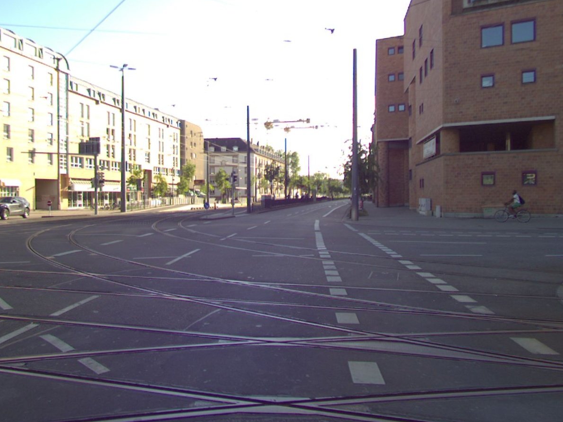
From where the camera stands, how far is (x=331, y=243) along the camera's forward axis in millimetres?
16270

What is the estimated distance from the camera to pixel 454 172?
34656mm

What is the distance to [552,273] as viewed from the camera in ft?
29.5

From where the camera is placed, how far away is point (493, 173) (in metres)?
33.7

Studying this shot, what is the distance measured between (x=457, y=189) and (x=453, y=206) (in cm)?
114

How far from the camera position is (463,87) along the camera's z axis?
34.2 m

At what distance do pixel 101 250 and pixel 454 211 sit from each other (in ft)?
89.4

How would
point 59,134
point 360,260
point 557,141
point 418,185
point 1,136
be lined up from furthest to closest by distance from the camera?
1. point 59,134
2. point 1,136
3. point 418,185
4. point 557,141
5. point 360,260

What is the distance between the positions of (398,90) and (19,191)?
50.1m

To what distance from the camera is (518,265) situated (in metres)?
10.0

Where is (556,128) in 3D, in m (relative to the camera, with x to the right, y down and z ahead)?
(17.66, -5.22, 32.19)

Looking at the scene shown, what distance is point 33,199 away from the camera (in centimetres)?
6591

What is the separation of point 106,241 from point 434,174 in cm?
2695

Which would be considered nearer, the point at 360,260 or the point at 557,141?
the point at 360,260

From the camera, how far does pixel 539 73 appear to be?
106ft

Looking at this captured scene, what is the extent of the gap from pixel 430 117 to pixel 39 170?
5099 cm

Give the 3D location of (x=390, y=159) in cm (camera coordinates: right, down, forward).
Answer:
(1473, -691, 6603)

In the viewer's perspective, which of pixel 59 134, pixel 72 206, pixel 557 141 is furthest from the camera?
pixel 72 206

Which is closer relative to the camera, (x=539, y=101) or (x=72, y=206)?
(x=539, y=101)

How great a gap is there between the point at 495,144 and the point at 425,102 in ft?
28.5

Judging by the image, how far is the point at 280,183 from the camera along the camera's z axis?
7167 cm

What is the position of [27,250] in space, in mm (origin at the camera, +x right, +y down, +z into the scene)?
(-7988, 1217, 14145)

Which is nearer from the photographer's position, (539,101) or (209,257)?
(209,257)
